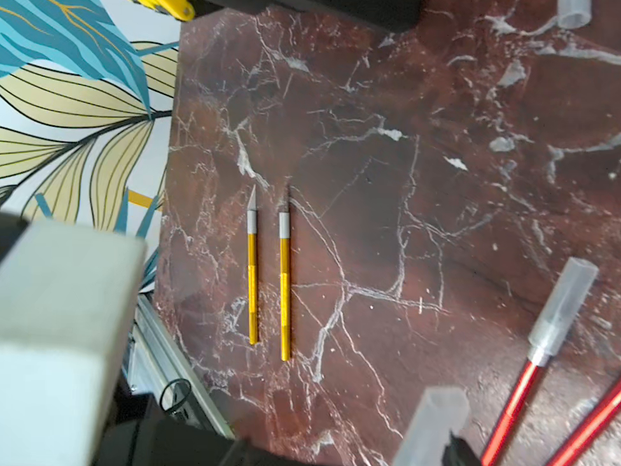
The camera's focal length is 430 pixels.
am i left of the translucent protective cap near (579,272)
Yes.

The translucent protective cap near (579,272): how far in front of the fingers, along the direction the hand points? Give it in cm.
9.2

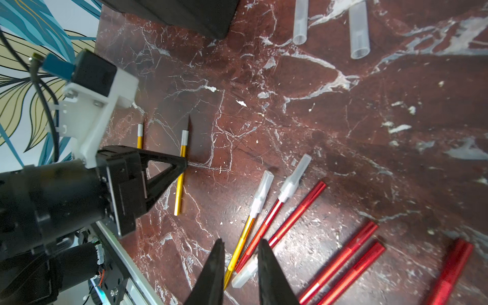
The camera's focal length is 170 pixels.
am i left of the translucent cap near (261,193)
Yes.

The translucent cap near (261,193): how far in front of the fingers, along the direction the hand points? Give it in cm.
7.5

